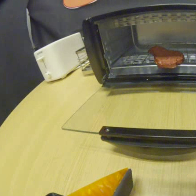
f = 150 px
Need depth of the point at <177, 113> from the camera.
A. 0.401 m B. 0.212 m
B. 0.212 m
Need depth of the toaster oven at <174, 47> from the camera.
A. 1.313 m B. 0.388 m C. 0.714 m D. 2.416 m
B. 0.388 m
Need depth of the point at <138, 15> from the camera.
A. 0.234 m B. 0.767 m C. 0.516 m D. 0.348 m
A. 0.234 m
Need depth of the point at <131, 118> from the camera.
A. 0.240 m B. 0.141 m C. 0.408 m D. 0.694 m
A. 0.240 m
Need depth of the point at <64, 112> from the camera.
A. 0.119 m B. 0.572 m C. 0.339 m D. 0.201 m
C. 0.339 m
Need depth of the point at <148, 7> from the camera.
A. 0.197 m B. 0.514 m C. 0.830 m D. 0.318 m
A. 0.197 m
